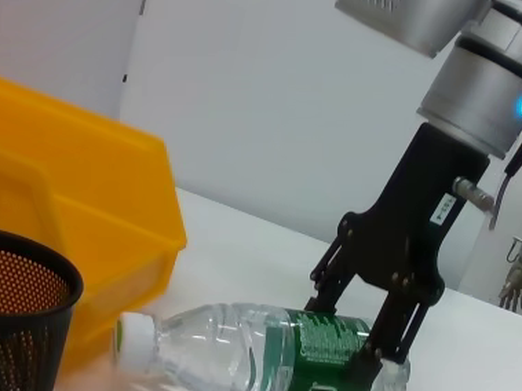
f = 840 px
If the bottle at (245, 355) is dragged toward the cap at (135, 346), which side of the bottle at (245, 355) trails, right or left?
right
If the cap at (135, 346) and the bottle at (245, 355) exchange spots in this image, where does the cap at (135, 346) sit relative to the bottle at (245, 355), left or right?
right
